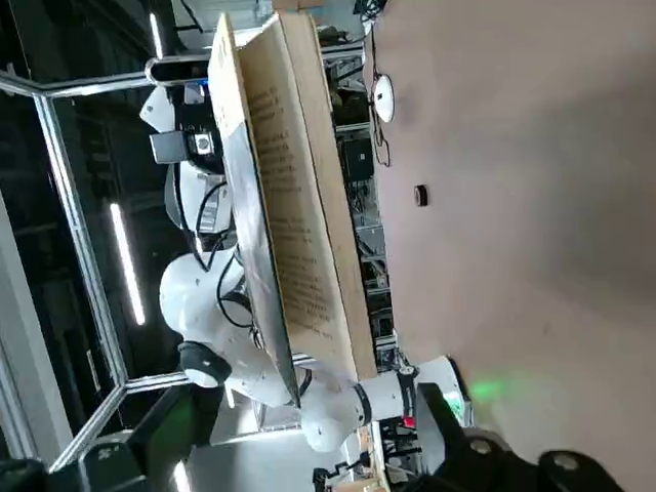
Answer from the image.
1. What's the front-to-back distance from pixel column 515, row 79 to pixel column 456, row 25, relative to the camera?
0.153 m more distance.
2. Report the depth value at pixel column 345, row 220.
0.213 m.
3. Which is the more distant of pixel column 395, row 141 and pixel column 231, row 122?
It would be pixel column 395, row 141.
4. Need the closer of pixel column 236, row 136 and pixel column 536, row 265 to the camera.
Pixel column 236, row 136 is the nearer one.
